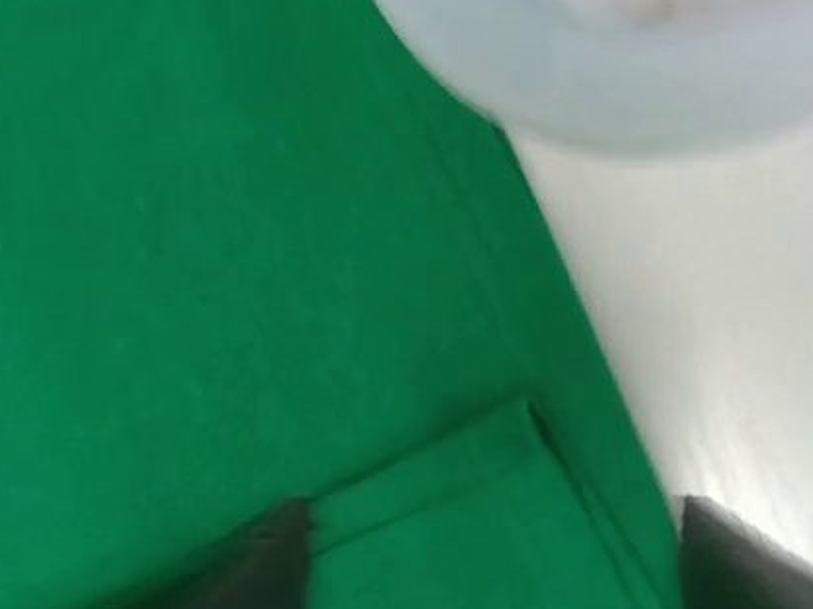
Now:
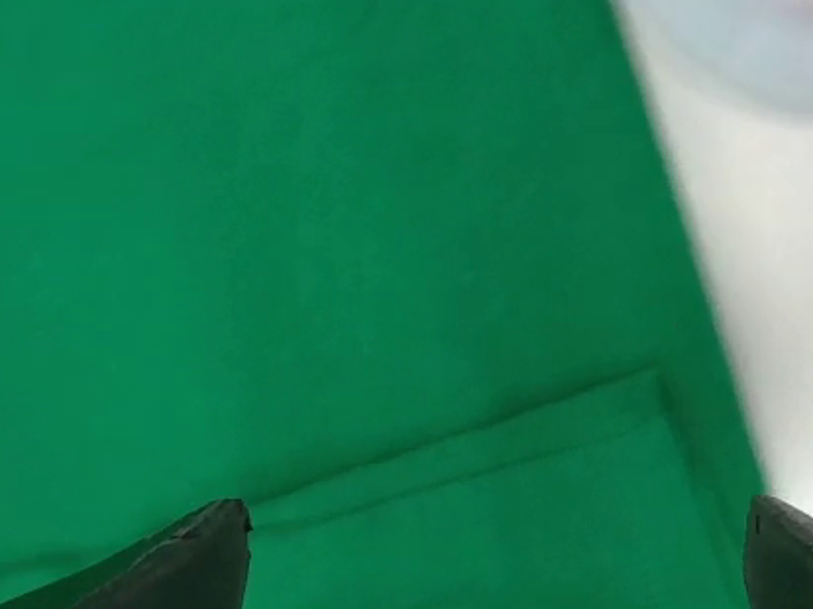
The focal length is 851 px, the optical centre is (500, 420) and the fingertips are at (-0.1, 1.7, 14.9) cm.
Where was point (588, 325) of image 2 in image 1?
[446, 358]
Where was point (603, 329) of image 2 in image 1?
[463, 359]
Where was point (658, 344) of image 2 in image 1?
[525, 368]
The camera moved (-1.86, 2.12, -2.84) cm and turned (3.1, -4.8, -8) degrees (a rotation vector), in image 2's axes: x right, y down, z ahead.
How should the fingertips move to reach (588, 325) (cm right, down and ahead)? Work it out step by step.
Same point in image 1: (446, 358)
Lens distortion: small
Corrected for the turn = (446, 358) rotated by (-3.1, 4.8, 8) degrees = (523, 402)
Shift in y = 402 - 325 = 77 px
Pixels from centre = 402 - 420 = -18 px
Depth = (focal length × move down - pixels from centre × move ahead) / shift = (851 × 2.12 - (-18) × (-2.84)) / 77 = (1804.12 - 51.12) / 77 = 1753 / 77 = 22.8 cm
Right of the camera = (x - centre x) × depth / focal length = (588 - 500) × 22.8 / 851 = 2.4 cm
Down from the camera = (y - centre y) × depth / focal length = (325 - 420) × 22.8 / 851 = -2.5 cm
Offset = (right, down, depth) - fingertips = (2.4, -2.5, 22.8) - (-0.1, 1.7, 14.9) = (2.5, -4.2, 7.9) cm
Is that point where the fingertips would close? no
